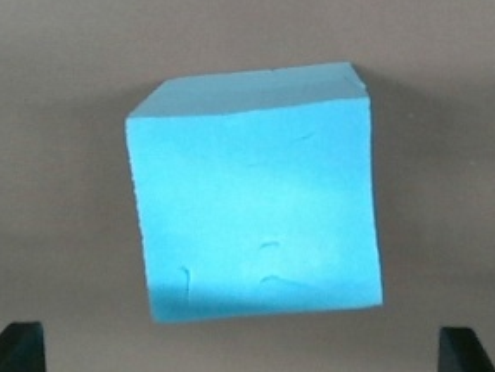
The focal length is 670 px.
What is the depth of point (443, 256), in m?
0.239
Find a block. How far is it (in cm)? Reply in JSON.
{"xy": [257, 192], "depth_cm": 17.3}
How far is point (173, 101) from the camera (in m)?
0.191
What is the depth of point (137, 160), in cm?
17.3
